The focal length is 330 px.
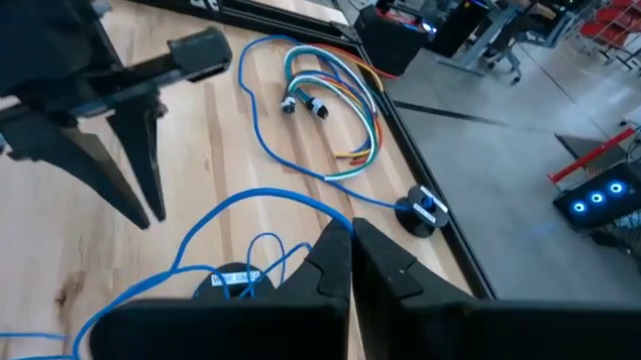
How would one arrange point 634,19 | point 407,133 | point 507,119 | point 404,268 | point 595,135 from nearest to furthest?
1. point 404,268
2. point 407,133
3. point 507,119
4. point 595,135
5. point 634,19

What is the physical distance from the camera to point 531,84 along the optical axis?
12.136 ft

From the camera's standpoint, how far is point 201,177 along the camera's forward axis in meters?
0.365

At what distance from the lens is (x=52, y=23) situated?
130 millimetres

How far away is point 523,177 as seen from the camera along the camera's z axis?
92.93 inches

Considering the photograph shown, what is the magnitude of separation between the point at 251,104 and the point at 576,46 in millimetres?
6672

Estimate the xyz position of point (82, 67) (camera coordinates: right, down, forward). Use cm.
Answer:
(-12.5, -5.9, 16.7)

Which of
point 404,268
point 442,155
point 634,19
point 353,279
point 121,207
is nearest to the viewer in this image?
point 404,268

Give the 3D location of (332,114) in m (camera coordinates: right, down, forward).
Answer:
(0.020, -0.108, 0.536)

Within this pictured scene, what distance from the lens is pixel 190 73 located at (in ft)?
0.636

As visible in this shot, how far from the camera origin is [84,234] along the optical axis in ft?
0.929

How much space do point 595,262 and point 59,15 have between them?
2793mm

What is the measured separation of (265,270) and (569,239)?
2497 mm

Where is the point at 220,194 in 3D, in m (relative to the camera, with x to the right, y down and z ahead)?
(-0.112, 0.016, 0.364)

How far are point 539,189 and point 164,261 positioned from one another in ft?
8.848

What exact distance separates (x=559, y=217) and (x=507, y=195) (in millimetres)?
481

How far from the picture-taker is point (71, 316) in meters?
0.246

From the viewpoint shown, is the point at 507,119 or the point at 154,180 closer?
the point at 154,180

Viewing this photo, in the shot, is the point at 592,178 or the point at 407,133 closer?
the point at 407,133

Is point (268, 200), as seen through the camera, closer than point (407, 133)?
Yes

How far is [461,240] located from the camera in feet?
1.502

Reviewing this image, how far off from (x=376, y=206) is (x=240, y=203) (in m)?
0.189

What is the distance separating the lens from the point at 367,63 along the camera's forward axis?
0.652 m
